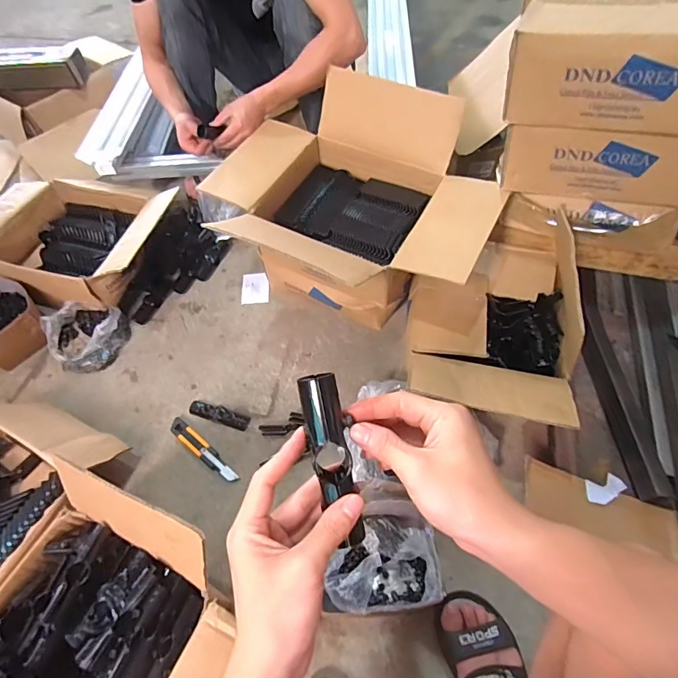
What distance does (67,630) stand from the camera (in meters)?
0.60

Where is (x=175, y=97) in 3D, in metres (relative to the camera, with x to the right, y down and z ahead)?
(-0.402, -0.590, 1.107)

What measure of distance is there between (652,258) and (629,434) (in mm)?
348

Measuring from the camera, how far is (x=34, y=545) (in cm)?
69.3

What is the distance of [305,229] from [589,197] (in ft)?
1.74

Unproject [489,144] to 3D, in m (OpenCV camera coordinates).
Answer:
(0.395, -0.512, 1.189)

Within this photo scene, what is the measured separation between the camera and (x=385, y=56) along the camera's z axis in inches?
51.05

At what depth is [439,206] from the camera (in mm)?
849

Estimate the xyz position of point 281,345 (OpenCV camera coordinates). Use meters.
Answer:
(-0.130, 0.014, 1.023)

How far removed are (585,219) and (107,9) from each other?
2303 mm

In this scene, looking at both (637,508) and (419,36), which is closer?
(637,508)

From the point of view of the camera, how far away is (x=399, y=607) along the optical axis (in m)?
0.65

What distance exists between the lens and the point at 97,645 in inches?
23.01

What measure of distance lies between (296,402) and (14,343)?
664mm

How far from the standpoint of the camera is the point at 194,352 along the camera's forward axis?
1.03 m

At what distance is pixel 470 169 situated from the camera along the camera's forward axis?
4.115ft

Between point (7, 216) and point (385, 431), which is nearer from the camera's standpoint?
point (385, 431)

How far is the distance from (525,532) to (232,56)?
125.5 centimetres

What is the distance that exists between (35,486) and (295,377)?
511mm

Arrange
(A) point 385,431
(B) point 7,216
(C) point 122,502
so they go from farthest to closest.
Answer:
1. (B) point 7,216
2. (C) point 122,502
3. (A) point 385,431

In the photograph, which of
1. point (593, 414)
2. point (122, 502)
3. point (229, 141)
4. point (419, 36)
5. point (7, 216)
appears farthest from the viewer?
point (419, 36)

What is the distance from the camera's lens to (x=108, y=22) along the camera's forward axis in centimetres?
198.0

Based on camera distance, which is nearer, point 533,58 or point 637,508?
point 533,58
